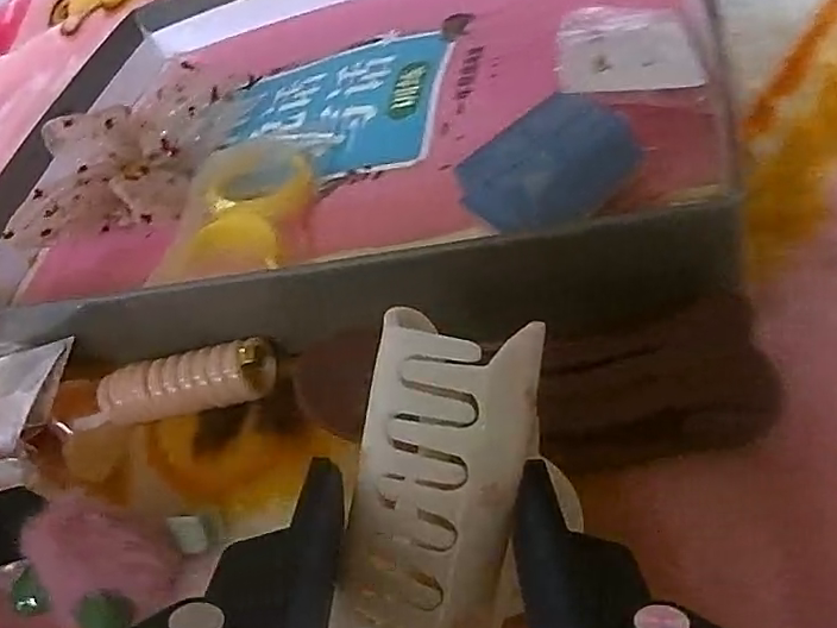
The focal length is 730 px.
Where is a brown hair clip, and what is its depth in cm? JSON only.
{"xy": [659, 389], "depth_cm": 14.4}
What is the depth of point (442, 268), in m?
0.160
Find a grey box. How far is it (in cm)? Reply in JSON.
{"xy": [433, 271], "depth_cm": 16.2}
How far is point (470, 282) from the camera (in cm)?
16.3
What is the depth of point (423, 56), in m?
0.281
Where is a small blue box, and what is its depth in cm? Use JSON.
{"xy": [545, 163], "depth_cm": 18.1}
